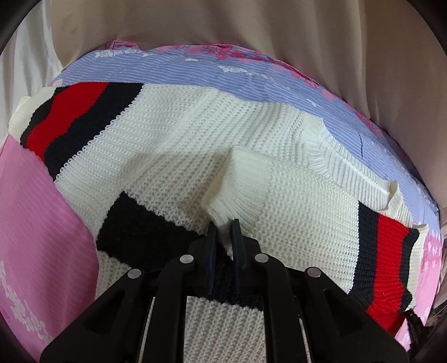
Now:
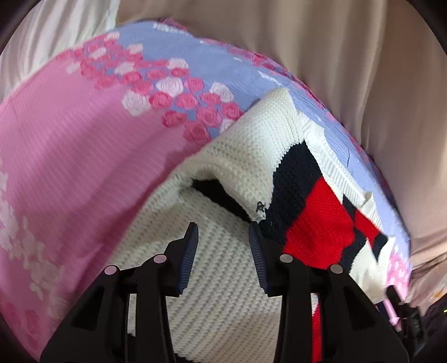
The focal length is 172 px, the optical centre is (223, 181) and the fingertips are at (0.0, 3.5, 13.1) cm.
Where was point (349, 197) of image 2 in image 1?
[369, 202]
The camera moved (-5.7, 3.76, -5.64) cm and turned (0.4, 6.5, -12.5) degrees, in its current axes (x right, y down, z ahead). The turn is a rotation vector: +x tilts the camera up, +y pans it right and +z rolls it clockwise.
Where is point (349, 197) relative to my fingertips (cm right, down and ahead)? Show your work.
In image 1: (369, 202)
Lens distortion: too large to triangulate
Depth ~ 23.2 cm
Right of the camera ~ 21.1 cm
Down from the camera ~ 2.6 cm
From the fingertips = (right, down, depth) - fingertips = (21.1, 2.6, 23.2) - (0.0, 3.5, 13.1) = (21.1, -0.9, 10.1) cm
Between the fingers? no
